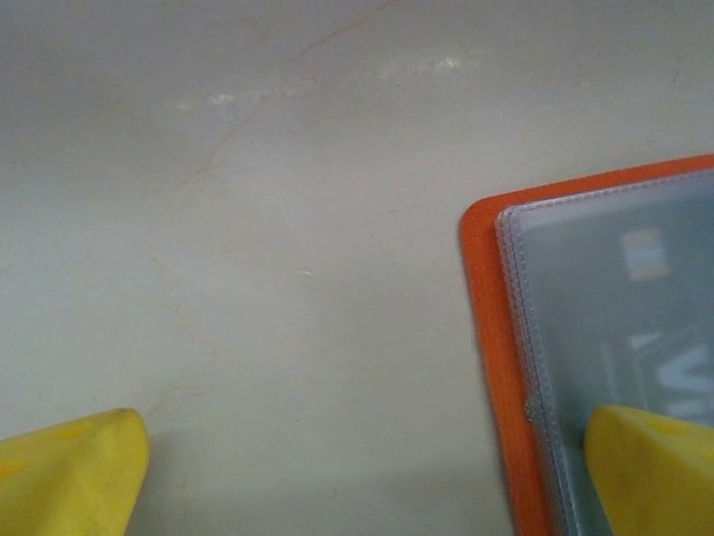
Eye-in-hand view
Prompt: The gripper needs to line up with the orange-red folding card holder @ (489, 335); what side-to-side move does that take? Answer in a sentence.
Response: Lining my fingers up with the orange-red folding card holder @ (489, 335) takes a sideways move of 30 mm to the right.

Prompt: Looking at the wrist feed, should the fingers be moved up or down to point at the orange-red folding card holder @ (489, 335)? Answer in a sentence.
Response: Aiming the end effector at the orange-red folding card holder @ (489, 335) requires, in the camera image, a move up.

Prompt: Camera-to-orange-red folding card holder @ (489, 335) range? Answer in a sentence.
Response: The range from the camera to the orange-red folding card holder @ (489, 335) is 105 mm.

